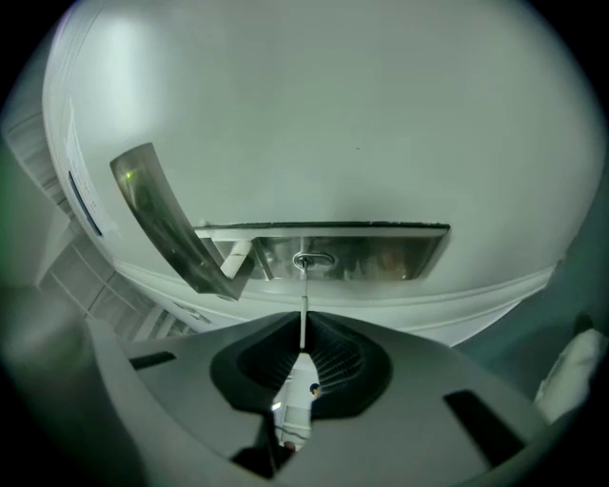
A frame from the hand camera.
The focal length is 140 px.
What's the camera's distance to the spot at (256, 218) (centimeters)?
12.2
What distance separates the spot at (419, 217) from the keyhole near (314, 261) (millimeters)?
98
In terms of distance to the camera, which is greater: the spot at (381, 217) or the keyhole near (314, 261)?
keyhole near (314, 261)
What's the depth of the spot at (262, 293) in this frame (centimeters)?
21.6
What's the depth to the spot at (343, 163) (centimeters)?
8.4
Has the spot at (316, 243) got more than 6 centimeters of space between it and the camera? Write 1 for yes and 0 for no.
1
